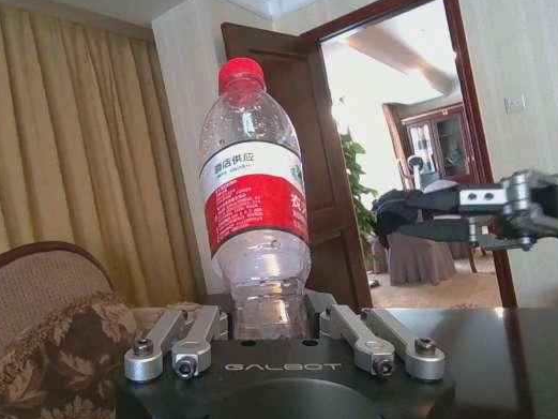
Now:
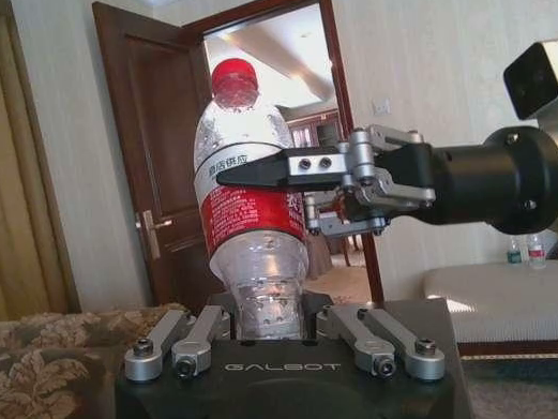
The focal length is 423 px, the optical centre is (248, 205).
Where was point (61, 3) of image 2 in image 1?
[194, 27]
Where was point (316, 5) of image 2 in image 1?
[440, 0]
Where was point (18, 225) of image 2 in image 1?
[156, 224]
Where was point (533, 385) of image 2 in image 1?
out of view
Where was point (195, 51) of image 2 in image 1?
[313, 58]
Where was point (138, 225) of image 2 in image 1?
hidden
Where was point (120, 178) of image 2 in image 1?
hidden
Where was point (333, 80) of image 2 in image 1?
[458, 74]
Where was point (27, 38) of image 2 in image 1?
[165, 59]
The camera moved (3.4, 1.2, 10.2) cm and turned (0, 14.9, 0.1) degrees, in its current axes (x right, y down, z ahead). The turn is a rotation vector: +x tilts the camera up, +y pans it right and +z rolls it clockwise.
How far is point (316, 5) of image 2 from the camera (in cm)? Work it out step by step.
In image 1: (440, 0)
Lens distortion: small
Without the rotation = (440, 0) rotated by (0, -14.9, -0.1) degrees = (319, 15)
Parallax in y = 15 - 5 = 10 px
Pixels from centre = 15 - 205 = -190 px
Depth = (focal length × move down - pixels from centre × move ahead) / parallax = (423 × 1.2 - (-190) × 10.2) / 10 = (507.6 - (-1938)) / 10 = 2445.6 / 10 = 244.6 cm
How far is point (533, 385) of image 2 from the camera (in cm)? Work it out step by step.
In image 1: out of view, so can't triangulate
Estimated depth ≈ 182.9 cm
